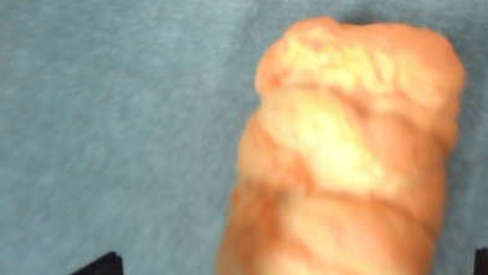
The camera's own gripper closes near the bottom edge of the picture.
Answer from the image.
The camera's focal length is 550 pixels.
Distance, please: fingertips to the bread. The separation between the fingertips and the bread measures 0.6 in.
